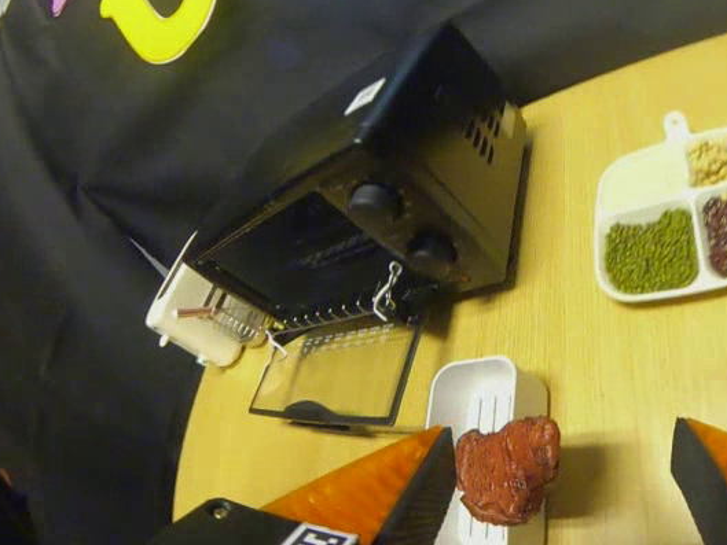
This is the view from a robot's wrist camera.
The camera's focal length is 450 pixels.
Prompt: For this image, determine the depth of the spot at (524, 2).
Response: Around 0.409 m.

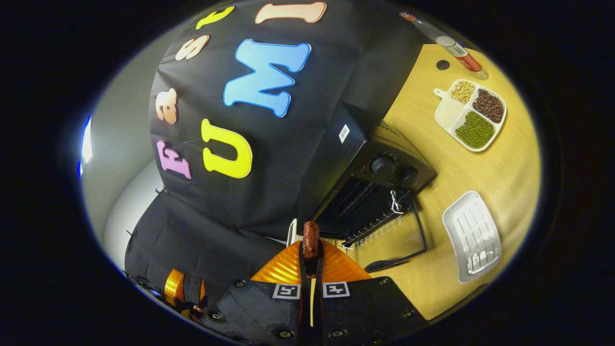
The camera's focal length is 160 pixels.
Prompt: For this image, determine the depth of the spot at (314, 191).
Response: Around 0.365 m.

